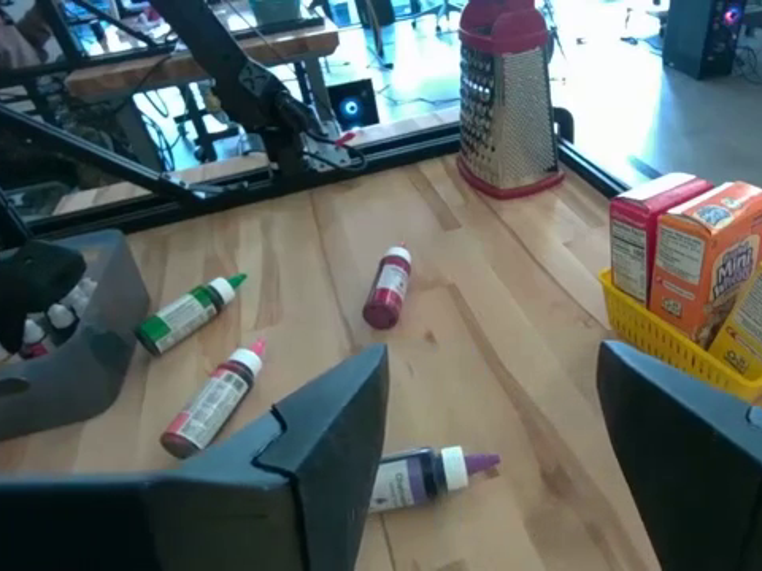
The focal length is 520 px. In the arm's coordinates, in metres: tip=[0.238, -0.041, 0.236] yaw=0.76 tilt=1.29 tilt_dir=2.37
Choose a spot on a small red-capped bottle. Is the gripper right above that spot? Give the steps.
Small red-capped bottle: pixel (383, 308)
Where the gripper would land: below the image
Offset right in the image ≈ -0.110 m
Offset up in the image ≈ 0.291 m
Image right, in the arm's axes = (cos(yaw), sin(yaw)) = (cos(0.76), sin(0.76)) = (0.725, 0.689)
Image up, in the arm's axes = (-sin(yaw), cos(yaw)) = (-0.689, 0.725)
Move = offset right * image right + offset up * image up = -0.110 * (0.725, 0.689) + 0.291 * (-0.689, 0.725) = (-0.280, 0.135) m
Goal = tip + move = (0.238, -0.041) + (-0.280, 0.135) = (-0.042, 0.094) m
Distance to move = sqrt((-0.280)^2 + 0.135^2) = 0.311 m
Lined up (within 0.02 m)? 0.311 >= 0.02, so no
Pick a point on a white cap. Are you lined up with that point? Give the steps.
White cap: pixel (453, 457)
Where the gripper would land: below the image
Offset right in the image ≈ -0.044 m
Offset up in the image ≈ 0.129 m
Image right, in the arm's axes = (cos(yaw), sin(yaw)) = (cos(0.76), sin(0.76)) = (0.725, 0.689)
Image up, in the arm's axes = (-sin(yaw), cos(yaw)) = (-0.689, 0.725)
Move = offset right * image right + offset up * image up = -0.044 * (0.725, 0.689) + 0.129 * (-0.689, 0.725) = (-0.121, 0.063) m
Goal = tip + move = (0.238, -0.041) + (-0.121, 0.063) = (0.117, 0.022) m
Distance to move = sqrt((-0.121)^2 + 0.063^2) = 0.136 m
Lined up (within 0.02 m)? 0.136 >= 0.02, so no
